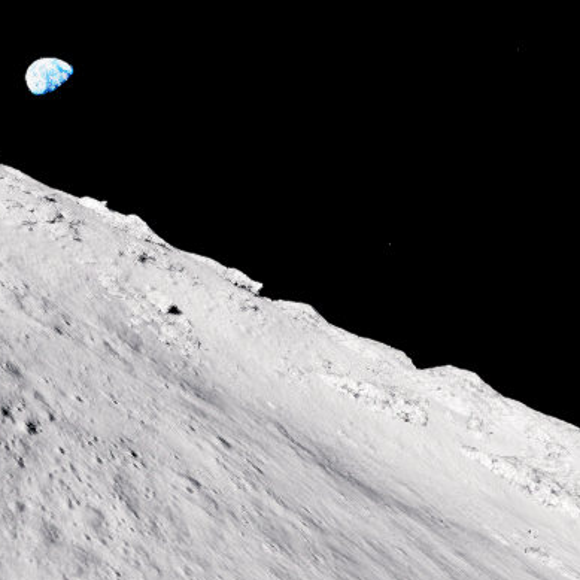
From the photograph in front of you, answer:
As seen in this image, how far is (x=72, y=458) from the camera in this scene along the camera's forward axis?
15699 millimetres

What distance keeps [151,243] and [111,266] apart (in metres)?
13.9

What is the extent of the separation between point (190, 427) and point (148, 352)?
1097cm

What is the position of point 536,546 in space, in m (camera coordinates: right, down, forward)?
(18.46, 19.23, 36.97)

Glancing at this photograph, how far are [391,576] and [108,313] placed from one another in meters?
25.6

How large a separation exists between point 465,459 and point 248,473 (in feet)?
108

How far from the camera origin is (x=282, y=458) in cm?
2696

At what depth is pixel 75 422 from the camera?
1786cm

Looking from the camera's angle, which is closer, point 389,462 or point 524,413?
point 389,462

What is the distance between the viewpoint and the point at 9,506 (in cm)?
1238

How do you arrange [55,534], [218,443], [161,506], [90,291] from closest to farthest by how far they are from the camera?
[55,534] → [161,506] → [218,443] → [90,291]

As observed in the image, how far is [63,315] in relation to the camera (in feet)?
99.2

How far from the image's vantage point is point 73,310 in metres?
32.2

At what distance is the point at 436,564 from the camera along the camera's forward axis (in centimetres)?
2346

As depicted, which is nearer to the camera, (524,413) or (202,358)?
(202,358)

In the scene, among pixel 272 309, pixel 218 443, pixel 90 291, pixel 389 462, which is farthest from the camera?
pixel 272 309

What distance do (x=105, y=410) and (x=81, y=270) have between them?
2214 cm

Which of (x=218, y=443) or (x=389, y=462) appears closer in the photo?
(x=218, y=443)

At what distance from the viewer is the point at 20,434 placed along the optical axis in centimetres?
1529

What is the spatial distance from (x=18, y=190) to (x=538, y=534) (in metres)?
57.7

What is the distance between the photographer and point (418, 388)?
201 feet

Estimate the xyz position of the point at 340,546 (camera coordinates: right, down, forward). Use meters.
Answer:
(2.00, 10.19, 19.53)

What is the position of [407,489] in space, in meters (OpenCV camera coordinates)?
(8.64, 14.67, 35.94)
